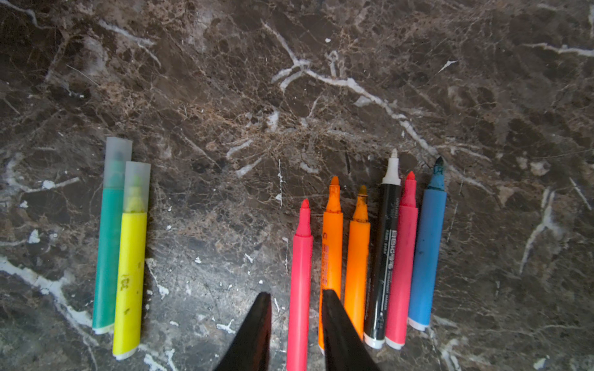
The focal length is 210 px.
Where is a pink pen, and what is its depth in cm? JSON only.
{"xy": [407, 211], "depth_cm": 15.5}
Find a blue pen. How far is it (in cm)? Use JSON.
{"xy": [434, 197], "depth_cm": 15.7}
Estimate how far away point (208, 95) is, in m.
0.17
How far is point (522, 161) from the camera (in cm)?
17.2
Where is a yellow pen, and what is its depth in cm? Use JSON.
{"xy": [133, 240], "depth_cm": 15.2}
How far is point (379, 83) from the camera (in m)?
0.17
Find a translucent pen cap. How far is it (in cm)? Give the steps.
Location: (137, 169)
Opposite edges: (135, 212), (138, 162)
Size in pixels = sqrt((138 - 135)^2 + (212 - 162)^2) = 50 px
Physical size: about 3.5 cm
Distance = focal length * physical size / size in pixels = 210 * 3.5 / 50 = 14.7 cm
